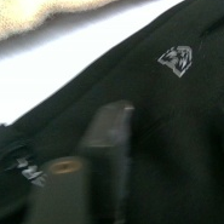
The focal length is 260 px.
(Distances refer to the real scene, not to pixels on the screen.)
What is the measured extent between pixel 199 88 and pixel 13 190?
79 mm

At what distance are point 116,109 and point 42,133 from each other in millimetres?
29

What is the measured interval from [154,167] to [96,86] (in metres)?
0.040

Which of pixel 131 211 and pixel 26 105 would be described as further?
pixel 26 105

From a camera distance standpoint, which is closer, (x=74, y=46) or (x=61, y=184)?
(x=61, y=184)

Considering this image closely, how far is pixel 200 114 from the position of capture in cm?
9.9

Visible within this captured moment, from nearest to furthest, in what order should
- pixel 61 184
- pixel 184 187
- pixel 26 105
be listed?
pixel 61 184, pixel 184 187, pixel 26 105

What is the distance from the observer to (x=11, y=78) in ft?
0.442

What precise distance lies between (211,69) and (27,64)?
89mm

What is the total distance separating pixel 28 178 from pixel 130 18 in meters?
0.094

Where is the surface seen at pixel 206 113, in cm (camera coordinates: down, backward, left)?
(0.1, -9.9, -3.7)

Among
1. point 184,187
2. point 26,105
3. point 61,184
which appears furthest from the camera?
point 26,105

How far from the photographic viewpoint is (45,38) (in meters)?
0.142

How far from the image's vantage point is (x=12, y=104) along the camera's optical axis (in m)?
0.129

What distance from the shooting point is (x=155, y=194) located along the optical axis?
90 mm

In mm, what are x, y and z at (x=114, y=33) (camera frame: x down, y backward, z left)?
(-41, -139, -2)

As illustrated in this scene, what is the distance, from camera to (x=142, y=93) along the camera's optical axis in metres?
0.108

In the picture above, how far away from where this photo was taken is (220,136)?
0.095 meters

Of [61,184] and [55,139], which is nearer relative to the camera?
[61,184]

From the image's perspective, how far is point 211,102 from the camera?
10.2cm

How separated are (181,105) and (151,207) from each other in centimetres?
4.0

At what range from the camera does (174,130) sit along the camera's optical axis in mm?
98

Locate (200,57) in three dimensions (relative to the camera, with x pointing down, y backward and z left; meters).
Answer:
(-0.024, -0.112, -0.039)
